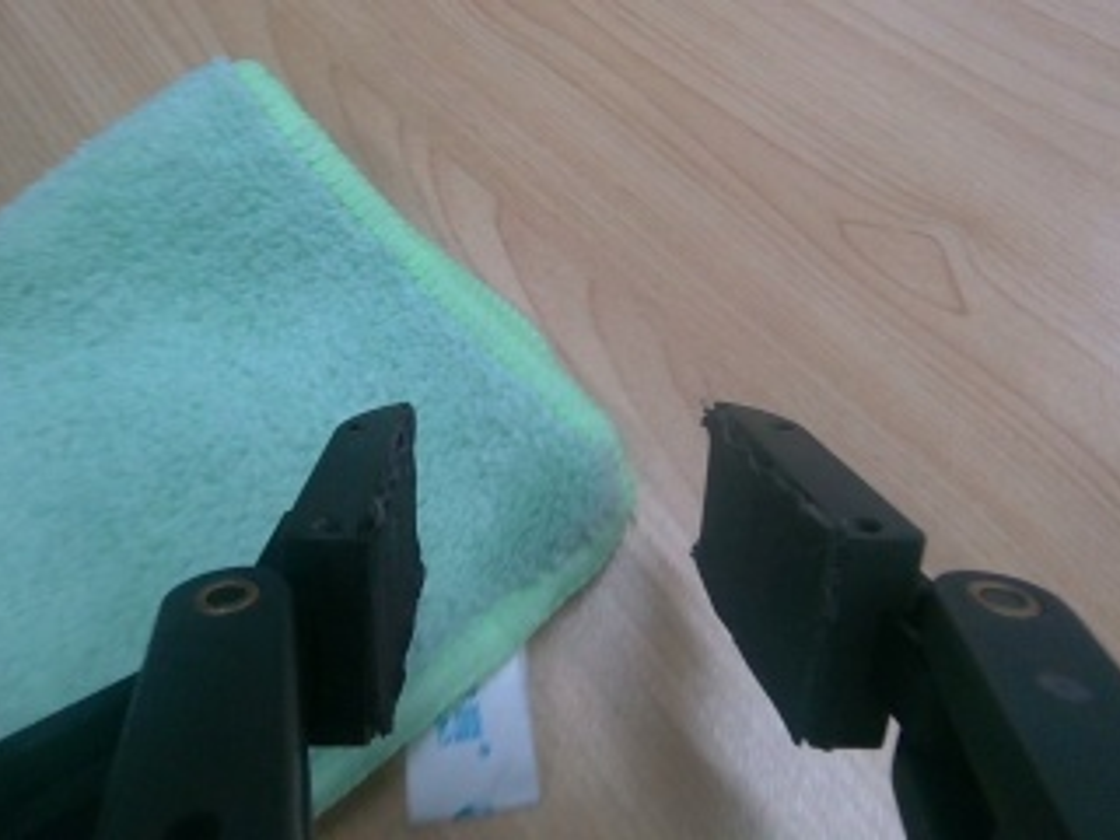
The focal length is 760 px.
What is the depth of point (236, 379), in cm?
14.0
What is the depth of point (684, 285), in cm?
15.8
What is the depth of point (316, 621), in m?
0.072
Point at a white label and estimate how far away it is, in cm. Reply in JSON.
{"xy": [474, 750], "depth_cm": 12.2}
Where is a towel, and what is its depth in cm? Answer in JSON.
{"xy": [103, 456], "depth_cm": 13.1}
